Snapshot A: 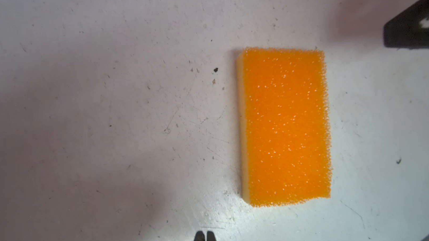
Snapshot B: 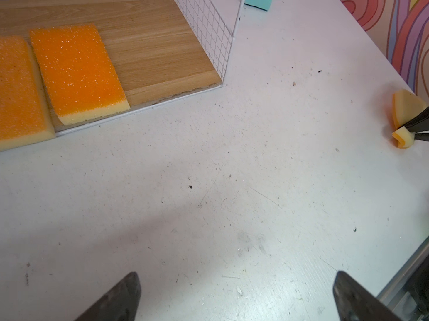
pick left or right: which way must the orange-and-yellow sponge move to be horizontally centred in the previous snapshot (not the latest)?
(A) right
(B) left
B
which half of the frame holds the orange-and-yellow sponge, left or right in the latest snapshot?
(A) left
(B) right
A
